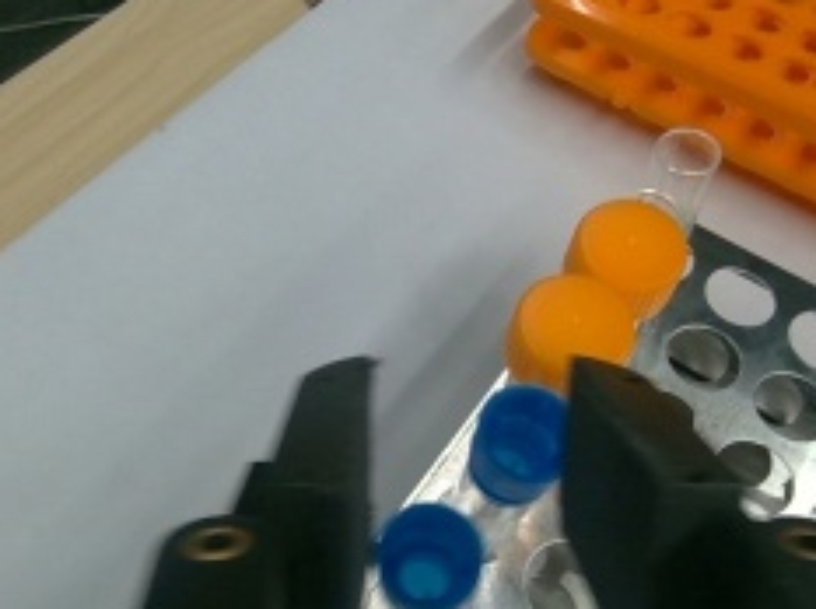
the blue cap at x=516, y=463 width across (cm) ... 1.1
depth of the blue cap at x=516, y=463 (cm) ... 9.7
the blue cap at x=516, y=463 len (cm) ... 1.6
